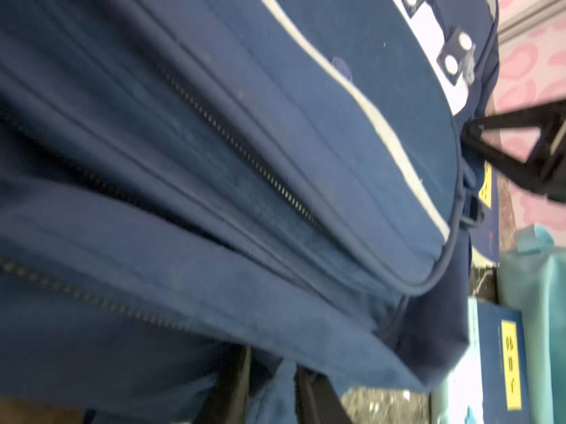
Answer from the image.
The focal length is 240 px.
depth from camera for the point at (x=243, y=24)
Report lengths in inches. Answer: It's roughly 2.7 inches from the lens.
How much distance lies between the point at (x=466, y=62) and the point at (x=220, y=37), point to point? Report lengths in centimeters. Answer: Straight line: 24.5 centimeters.
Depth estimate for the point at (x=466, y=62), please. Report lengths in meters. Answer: That's 0.215 meters.
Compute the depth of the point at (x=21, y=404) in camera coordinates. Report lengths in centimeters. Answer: The camera is 6.8 centimeters from the point at (x=21, y=404).
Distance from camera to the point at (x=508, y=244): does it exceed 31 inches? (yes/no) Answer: no
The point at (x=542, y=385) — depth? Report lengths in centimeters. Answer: About 31.3 centimeters from the camera.
